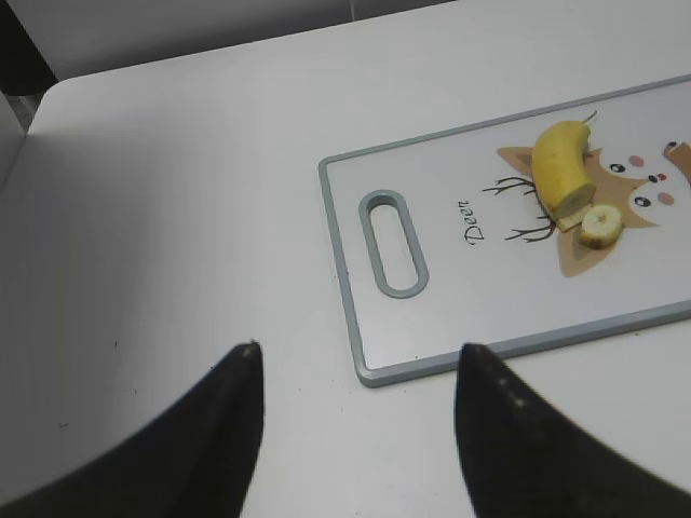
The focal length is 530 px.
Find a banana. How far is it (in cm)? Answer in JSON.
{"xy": [603, 223], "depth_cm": 37.8}
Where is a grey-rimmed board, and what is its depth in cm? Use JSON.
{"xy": [495, 288], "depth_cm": 37.0}
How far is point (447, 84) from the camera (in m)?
0.527
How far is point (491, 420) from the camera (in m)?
0.094
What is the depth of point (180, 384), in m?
0.361
